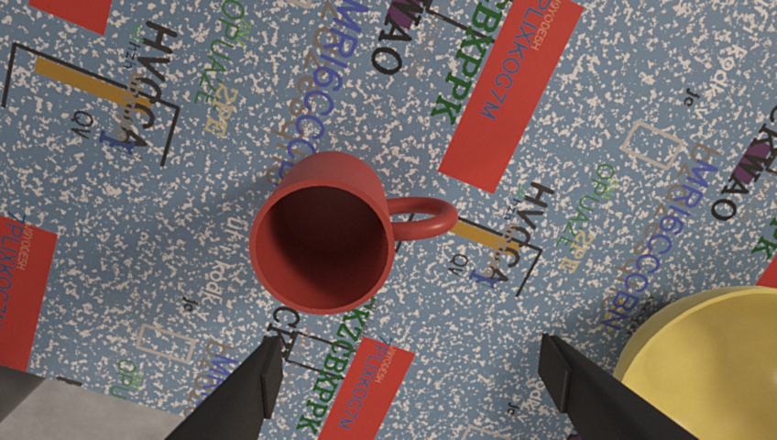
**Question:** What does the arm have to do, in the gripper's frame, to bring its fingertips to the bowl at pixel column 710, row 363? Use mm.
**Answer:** 235 mm to the right, 130 mm down, 176 mm forward.

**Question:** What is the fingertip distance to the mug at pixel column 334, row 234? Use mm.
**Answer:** 175 mm.

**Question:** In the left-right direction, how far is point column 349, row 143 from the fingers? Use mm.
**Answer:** 25 mm to the left.

